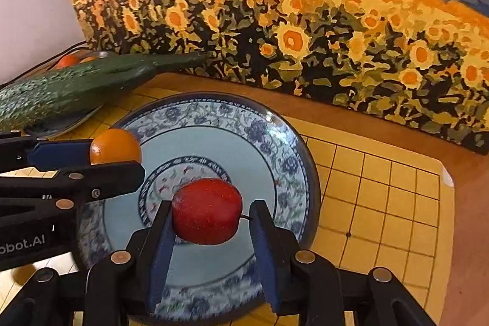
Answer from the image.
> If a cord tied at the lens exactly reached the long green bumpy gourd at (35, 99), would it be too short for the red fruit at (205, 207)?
No.
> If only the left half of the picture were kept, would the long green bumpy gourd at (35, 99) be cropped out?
No.
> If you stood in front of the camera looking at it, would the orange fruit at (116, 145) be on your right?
Yes.
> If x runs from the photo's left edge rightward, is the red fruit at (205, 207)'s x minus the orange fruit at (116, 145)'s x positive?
Yes.
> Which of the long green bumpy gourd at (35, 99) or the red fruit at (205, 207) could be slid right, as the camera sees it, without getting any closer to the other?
The red fruit.
